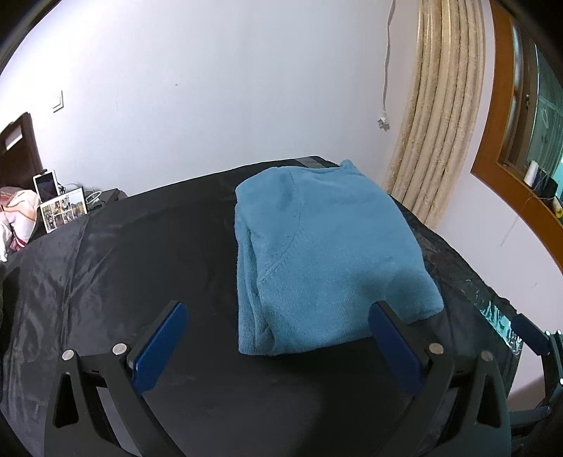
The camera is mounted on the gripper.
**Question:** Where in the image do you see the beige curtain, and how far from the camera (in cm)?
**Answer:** 436,140, 70.8cm

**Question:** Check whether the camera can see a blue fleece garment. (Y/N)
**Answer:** Y

